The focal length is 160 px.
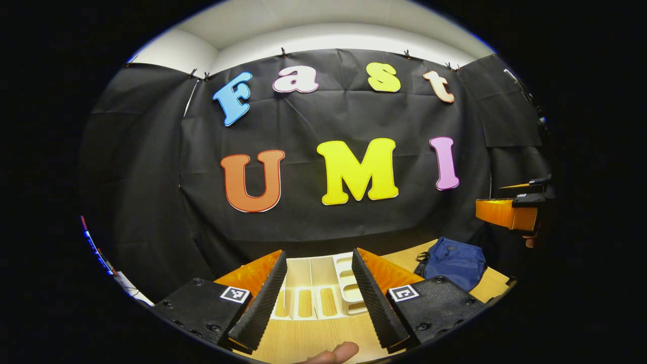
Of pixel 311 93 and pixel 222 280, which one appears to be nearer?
pixel 222 280

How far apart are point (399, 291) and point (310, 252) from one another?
641mm

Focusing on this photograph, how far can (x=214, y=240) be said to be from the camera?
612mm

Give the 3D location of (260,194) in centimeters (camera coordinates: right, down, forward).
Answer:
(-25.2, 4.9, 61.1)

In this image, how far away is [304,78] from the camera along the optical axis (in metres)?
0.60

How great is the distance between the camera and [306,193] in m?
0.62

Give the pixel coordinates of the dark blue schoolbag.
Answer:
(452, 263)

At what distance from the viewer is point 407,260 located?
60.2 centimetres

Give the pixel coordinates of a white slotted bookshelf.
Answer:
(316,285)

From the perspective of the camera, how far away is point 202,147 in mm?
577

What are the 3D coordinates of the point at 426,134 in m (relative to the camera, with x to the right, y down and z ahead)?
(0.504, -0.274, 0.619)

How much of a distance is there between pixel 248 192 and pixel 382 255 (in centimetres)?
69.8

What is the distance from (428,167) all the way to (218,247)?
1.11 m

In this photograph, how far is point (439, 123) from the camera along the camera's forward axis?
0.59 m

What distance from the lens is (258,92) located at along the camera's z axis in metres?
0.59

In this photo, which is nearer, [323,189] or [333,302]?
[333,302]

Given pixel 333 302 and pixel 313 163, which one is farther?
pixel 313 163

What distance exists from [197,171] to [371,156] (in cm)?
77.8

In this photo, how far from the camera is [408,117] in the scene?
61.8 centimetres
